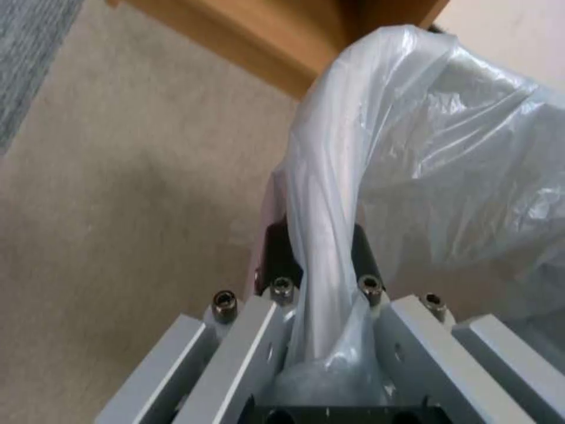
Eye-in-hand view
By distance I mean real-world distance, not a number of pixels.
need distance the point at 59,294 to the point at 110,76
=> 8.2 inches.
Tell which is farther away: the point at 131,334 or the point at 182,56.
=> The point at 182,56.
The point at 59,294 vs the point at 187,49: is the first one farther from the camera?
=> No.
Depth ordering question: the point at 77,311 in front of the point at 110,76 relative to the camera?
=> Yes.
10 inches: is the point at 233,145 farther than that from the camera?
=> Yes.
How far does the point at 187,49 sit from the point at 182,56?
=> 0.5 inches.
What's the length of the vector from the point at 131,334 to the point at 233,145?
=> 8.5 inches.
